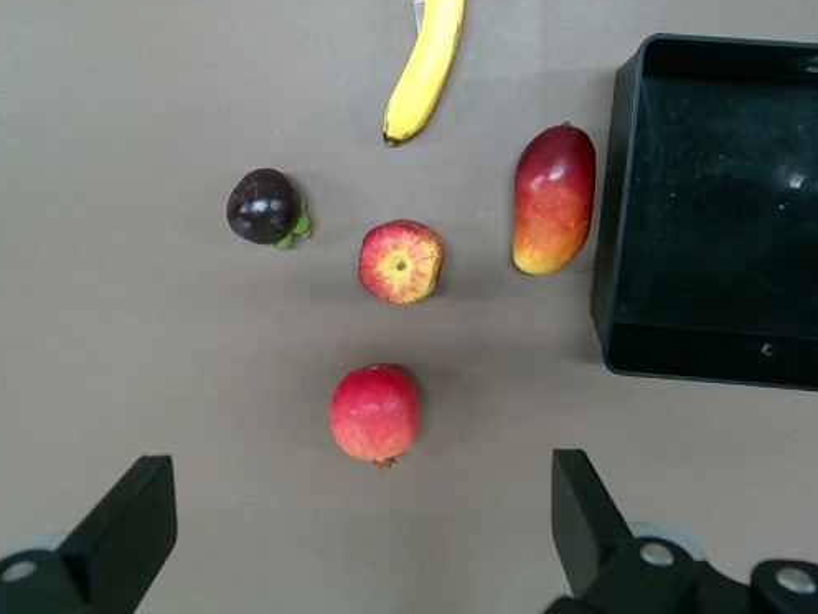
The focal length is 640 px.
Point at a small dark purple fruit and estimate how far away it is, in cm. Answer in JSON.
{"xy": [264, 205], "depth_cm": 50.5}
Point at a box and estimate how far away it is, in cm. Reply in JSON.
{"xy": [762, 241], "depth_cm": 53.6}
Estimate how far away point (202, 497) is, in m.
0.61
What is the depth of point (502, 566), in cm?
60.0
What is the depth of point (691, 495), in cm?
57.5
